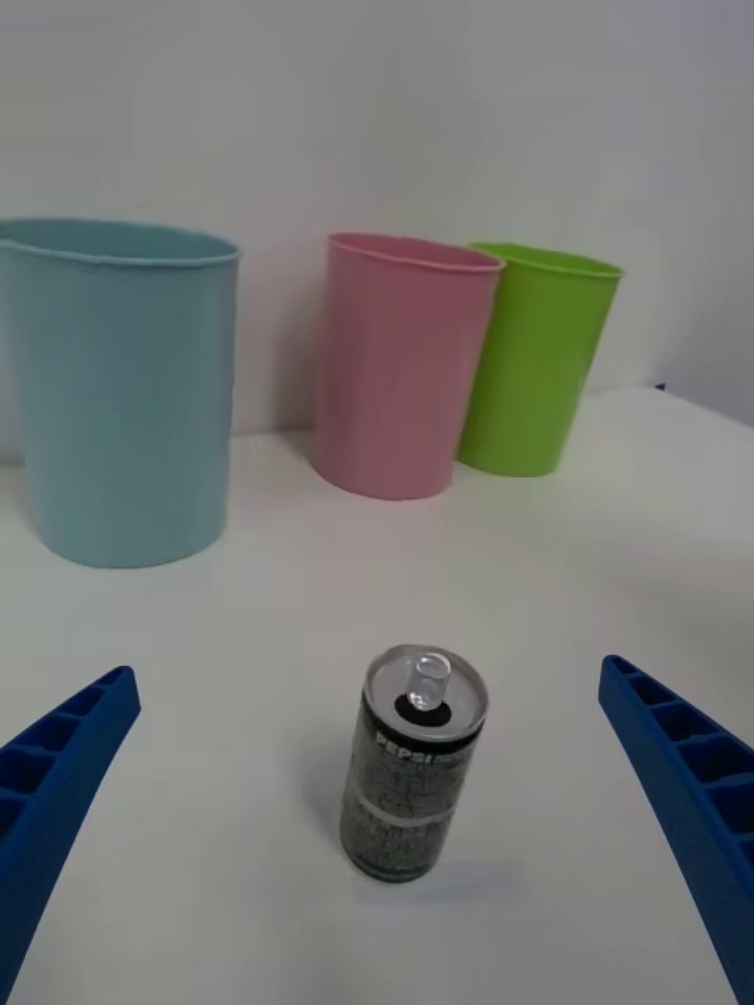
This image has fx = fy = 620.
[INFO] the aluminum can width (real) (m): 0.049
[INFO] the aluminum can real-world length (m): 0.112
